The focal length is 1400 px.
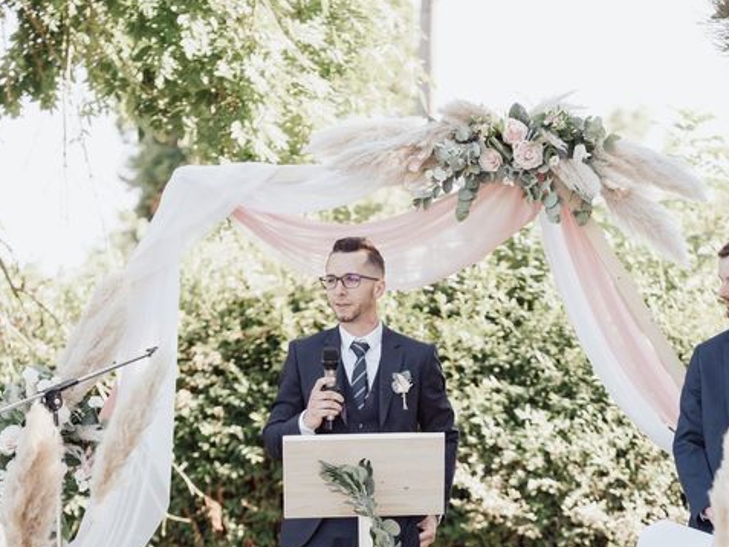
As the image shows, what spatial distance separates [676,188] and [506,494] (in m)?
2.35

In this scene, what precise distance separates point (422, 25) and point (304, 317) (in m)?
6.99

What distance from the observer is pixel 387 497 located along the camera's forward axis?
393cm

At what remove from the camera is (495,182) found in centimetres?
529

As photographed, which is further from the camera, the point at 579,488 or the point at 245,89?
the point at 245,89

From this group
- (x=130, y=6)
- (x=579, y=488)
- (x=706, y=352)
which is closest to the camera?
(x=706, y=352)

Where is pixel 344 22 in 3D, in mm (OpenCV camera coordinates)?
(-128, -1619, 8952)

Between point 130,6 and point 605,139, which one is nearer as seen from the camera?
point 605,139

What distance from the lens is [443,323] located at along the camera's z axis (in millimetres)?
7118

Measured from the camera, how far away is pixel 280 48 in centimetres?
808

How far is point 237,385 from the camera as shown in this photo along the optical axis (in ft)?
23.4

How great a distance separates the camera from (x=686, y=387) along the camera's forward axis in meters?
4.80

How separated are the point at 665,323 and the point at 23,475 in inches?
207

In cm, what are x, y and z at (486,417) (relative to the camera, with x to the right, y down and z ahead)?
(60, 71, 686)

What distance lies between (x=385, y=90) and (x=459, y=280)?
2773 mm

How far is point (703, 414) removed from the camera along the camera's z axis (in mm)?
4699

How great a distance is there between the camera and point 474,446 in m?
6.87

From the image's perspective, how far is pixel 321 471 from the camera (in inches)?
153

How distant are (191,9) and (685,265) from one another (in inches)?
148

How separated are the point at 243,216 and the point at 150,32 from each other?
2878 millimetres

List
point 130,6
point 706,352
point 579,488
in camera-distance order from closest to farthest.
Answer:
point 706,352
point 579,488
point 130,6

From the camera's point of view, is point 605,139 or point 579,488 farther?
point 579,488

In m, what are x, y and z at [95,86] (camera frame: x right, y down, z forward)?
(-1.60, -1.11, 8.31)
